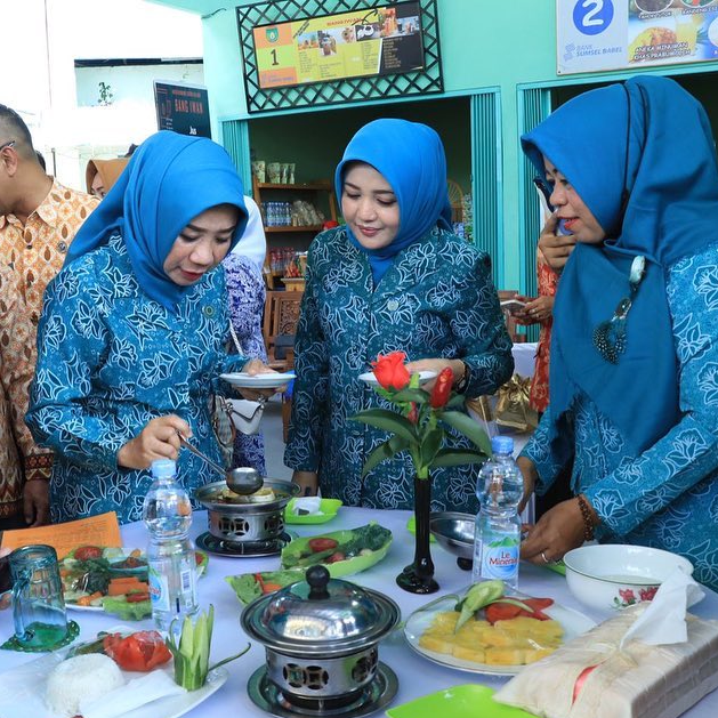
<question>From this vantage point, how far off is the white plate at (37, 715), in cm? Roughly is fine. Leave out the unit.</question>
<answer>145</answer>
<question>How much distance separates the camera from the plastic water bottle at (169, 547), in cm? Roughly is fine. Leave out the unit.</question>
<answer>162</answer>
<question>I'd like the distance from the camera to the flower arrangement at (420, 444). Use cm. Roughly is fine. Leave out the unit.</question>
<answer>174</answer>
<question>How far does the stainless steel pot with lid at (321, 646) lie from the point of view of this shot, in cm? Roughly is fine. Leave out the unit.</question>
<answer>140</answer>
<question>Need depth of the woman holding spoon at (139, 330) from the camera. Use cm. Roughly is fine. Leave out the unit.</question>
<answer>222</answer>
